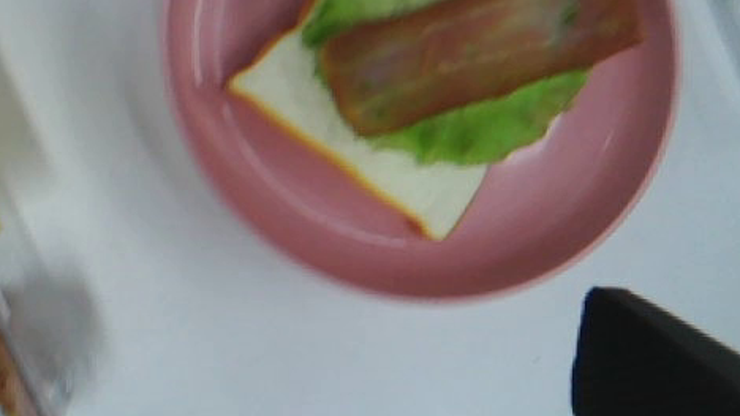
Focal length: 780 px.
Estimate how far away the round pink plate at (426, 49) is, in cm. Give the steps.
Actual size ≈ 20.4 cm
Edges: (165, 49), (675, 49)
Size in the image = 675 - 165 = 510 px
Distance = focal length * actual size / size in the image = 780 * 20.4 / 510 = 31.2 cm
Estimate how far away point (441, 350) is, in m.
0.34
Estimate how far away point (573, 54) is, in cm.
30.8
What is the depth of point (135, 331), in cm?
32.7
